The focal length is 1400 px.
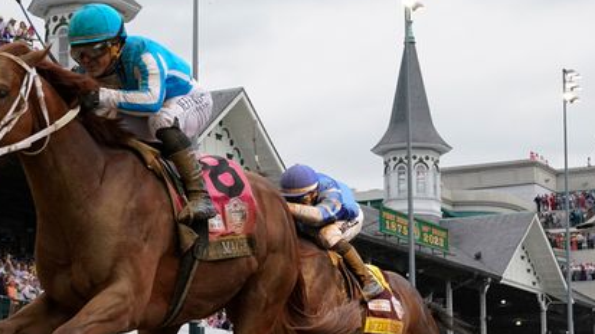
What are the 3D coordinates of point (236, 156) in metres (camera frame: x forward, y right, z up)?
(40.73, -1.74, 0.31)

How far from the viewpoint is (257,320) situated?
9.10m

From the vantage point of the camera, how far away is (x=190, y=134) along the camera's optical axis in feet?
31.5

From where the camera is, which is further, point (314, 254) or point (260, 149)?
point (260, 149)

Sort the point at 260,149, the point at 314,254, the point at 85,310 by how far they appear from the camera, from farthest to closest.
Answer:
the point at 260,149, the point at 314,254, the point at 85,310

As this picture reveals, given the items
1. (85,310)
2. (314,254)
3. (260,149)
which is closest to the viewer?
(85,310)

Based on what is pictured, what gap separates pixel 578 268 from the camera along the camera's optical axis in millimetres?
67228

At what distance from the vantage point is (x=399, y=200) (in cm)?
7960

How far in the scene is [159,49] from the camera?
902cm

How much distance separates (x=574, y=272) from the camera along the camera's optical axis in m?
66.9

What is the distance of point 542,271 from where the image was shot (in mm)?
60224

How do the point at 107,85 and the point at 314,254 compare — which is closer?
the point at 107,85

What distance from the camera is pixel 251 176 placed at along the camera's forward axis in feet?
31.8

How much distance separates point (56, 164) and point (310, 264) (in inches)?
171

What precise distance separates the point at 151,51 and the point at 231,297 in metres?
1.63

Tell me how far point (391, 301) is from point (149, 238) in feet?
22.3

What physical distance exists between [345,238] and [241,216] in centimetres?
432

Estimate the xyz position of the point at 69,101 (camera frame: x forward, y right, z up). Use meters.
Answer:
(8.33, -1.33, 0.38)

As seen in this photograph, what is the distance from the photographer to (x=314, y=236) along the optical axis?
12623 mm

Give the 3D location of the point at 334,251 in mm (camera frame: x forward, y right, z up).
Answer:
(13250, 353, -796)

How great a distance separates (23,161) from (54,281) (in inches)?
27.7

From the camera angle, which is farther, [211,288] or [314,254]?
[314,254]

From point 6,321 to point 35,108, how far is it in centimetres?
122
